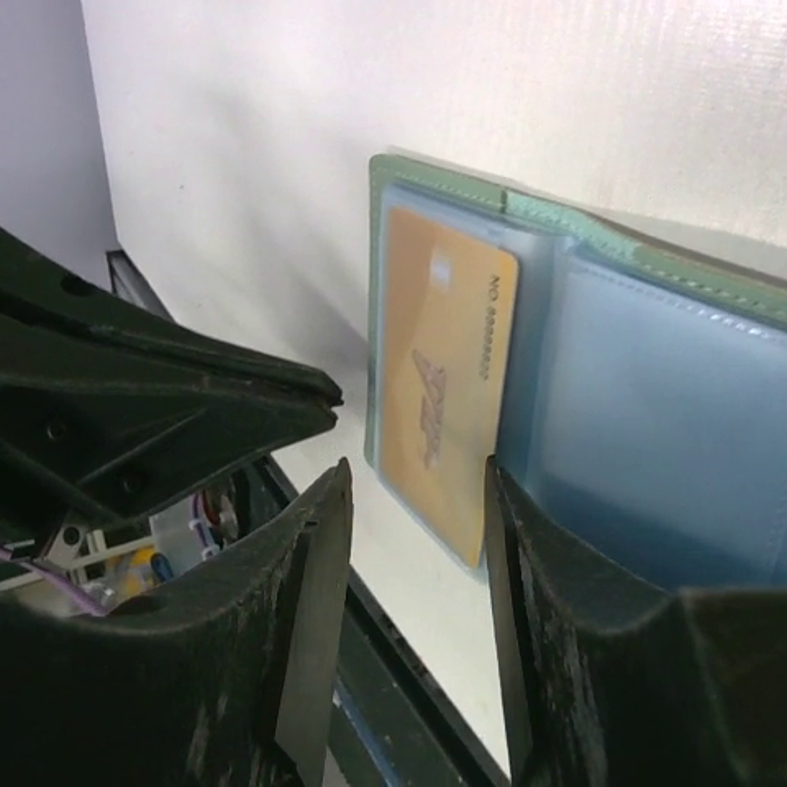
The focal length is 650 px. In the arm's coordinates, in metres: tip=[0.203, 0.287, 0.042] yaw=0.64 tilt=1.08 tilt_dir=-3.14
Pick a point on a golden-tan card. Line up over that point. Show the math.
Golden-tan card: pixel (448, 304)
Where the gripper would land: (475, 464)
Error right in the image ≈ -0.009 m
Error up in the image ≈ 0.039 m
Image right, in the arm's axes = (cos(yaw), sin(yaw)) = (cos(0.64), sin(0.64)) = (0.802, 0.597)
Image up, in the arm's axes = (-sin(yaw), cos(yaw)) = (-0.597, 0.802)
Move = error right * image right + error up * image up = -0.009 * (0.802, 0.597) + 0.039 * (-0.597, 0.802) = (-0.031, 0.026) m
New position = tip + move = (0.203, 0.287) + (-0.031, 0.026) = (0.172, 0.313) m
Distance to move = sqrt((-0.031)^2 + 0.026^2) = 0.040 m
Lined up before moving (within 0.02 m)? 0.040 >= 0.02, so no
